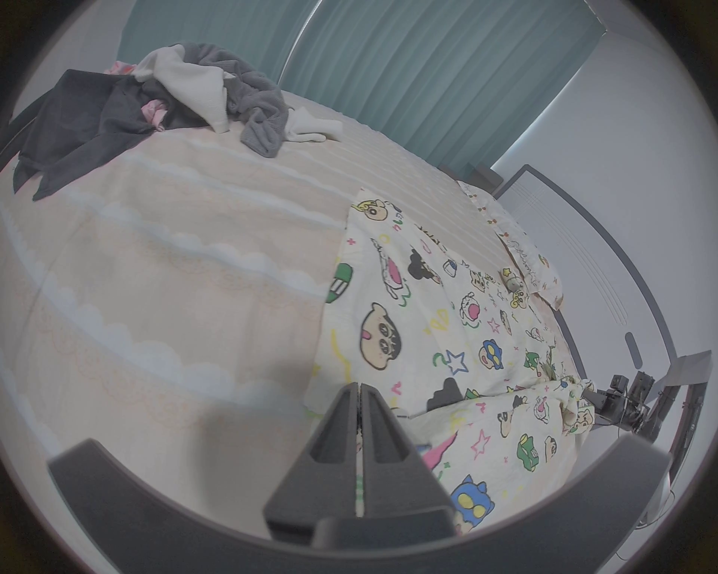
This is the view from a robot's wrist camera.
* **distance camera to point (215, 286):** 9.9cm
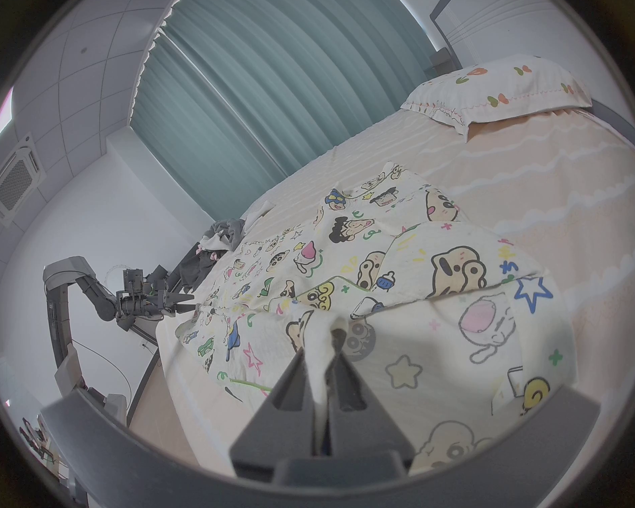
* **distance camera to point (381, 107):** 102.8cm
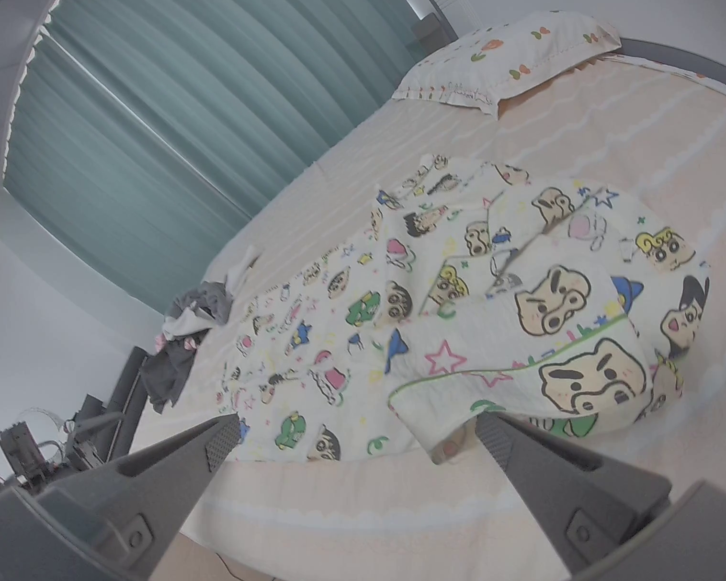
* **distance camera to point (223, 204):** 152.6cm
